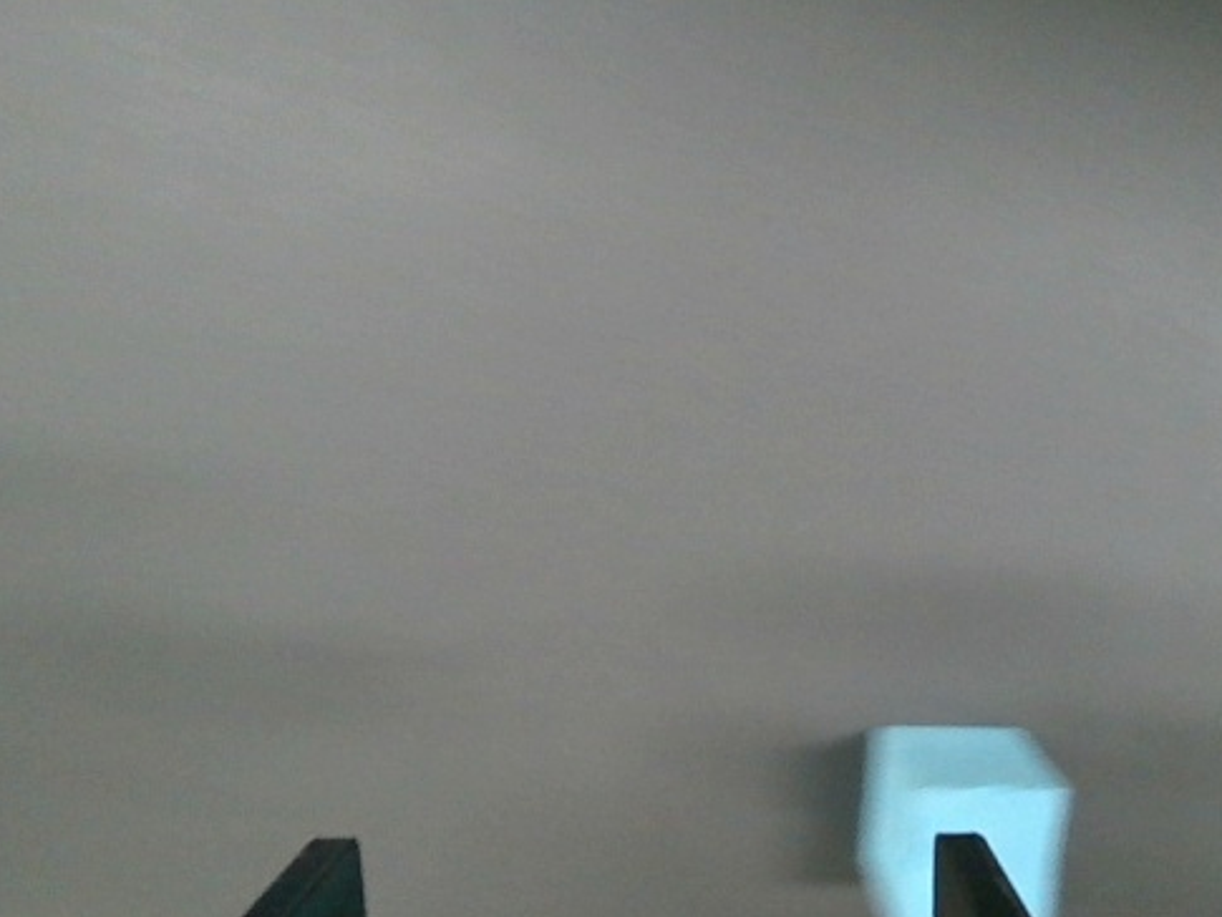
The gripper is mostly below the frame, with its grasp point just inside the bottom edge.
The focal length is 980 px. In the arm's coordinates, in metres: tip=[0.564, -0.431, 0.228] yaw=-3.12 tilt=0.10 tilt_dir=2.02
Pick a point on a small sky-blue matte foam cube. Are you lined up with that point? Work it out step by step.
Small sky-blue matte foam cube: at (933, 782)
Going straight down, the gripper lands at: (664, 584)
Offset right in the picture ≈ 0.097 m
Offset up in the picture ≈ -0.065 m
Picture right, in the arm's axes = (cos(yaw), sin(yaw)) = (cos(-3.12), sin(-3.12)) = (-1.000, -0.022)
Picture up, in the arm's axes = (-sin(yaw), cos(yaw)) = (0.022, -1.000)
Move = offset right · picture right + offset up · picture up = 0.097 · (-1.000, -0.022) + (-0.065) · (0.022, -1.000) = (-0.098, 0.063) m
New position = tip + move = (0.564, -0.431) + (-0.098, 0.063) = (0.466, -0.368) m
Length of the move = √((-0.098)² + 0.063²) = 0.117 m
Lined up (within 0.02 m)? 0.117 ≥ 0.02, so no
